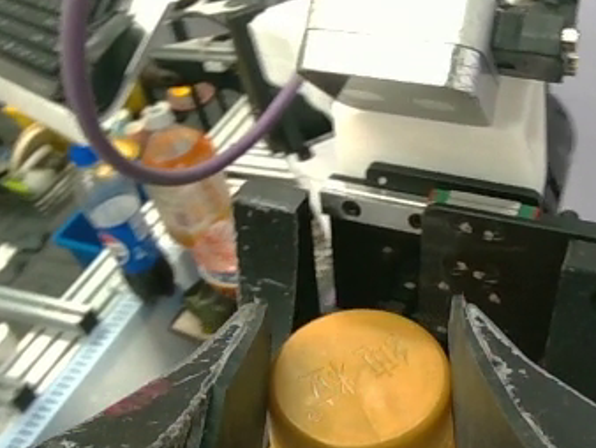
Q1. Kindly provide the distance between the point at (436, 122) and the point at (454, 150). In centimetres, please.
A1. 0.9 cm

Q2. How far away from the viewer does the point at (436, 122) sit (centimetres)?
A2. 18.1 cm

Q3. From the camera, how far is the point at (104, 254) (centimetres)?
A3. 102.7 cm

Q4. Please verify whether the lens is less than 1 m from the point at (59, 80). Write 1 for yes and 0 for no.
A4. 1

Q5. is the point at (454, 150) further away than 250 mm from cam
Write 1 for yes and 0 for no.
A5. 0

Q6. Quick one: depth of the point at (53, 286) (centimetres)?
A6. 224.9 cm

